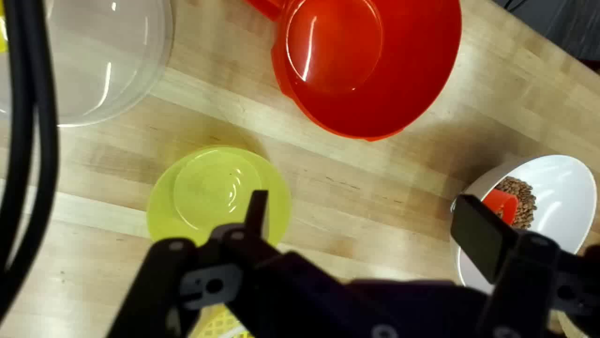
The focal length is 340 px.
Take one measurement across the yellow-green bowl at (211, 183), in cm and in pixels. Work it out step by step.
Real size ≈ 11.7 cm
Edges: (150, 195), (290, 196)
Size in pixels = sqrt((290 - 150)^2 + (196 - 195)^2) = 140 px
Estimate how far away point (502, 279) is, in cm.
9.0
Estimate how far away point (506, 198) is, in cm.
36.6
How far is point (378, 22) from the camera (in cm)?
31.1
